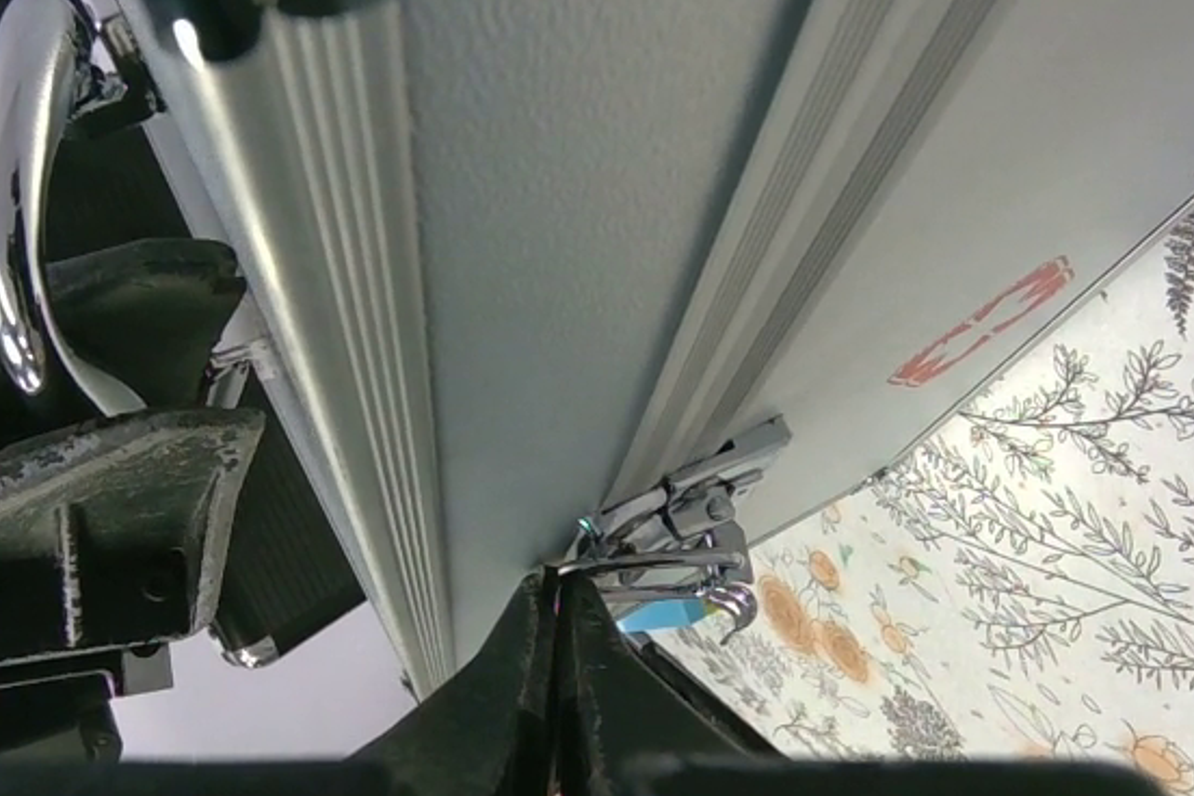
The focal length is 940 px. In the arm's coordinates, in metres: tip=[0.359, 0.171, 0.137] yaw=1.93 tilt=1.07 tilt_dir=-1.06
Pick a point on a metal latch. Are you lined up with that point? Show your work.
Metal latch: at (660, 546)
Going straight down, the gripper lands at: (659, 539)
Gap right in the image ≈ 0.000 m
Gap up in the image ≈ -0.003 m
Image right, in the arm's axes = (cos(yaw), sin(yaw)) = (cos(1.93), sin(1.93)) = (-0.352, 0.936)
Image up, in the arm's axes = (-sin(yaw), cos(yaw)) = (-0.936, -0.352)
Move = gap right × image right + gap up × image up = 0.000 × (-0.352, 0.936) + (-0.003) × (-0.936, -0.352) = (0.003, 0.001) m
New position = tip + move = (0.359, 0.171) + (0.003, 0.001) = (0.362, 0.172) m
Distance to move = √(0.003² + 0.001²) = 0.003 m
Lined up (within 0.02 m)? 0.003 < 0.02, so yes
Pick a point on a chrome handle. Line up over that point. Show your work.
Chrome handle: at (37, 65)
Going straight down, the gripper lands at: (659, 539)
Gap right in the image ≈ -0.060 m
Gap up in the image ≈ 0.071 m
Image right, in the arm's axes = (cos(yaw), sin(yaw)) = (cos(1.93), sin(1.93)) = (-0.352, 0.936)
Image up, in the arm's axes = (-sin(yaw), cos(yaw)) = (-0.936, -0.352)
Move = gap right × image right + gap up × image up = -0.060 × (-0.352, 0.936) + 0.071 × (-0.936, -0.352) = (-0.045, -0.081) m
New position = tip + move = (0.359, 0.171) + (-0.045, -0.081) = (0.314, 0.090) m
Distance to move = √((-0.045)² + (-0.081)²) = 0.093 m
Lined up before the move (within 0.02 m)? 0.093 ≥ 0.02, so no
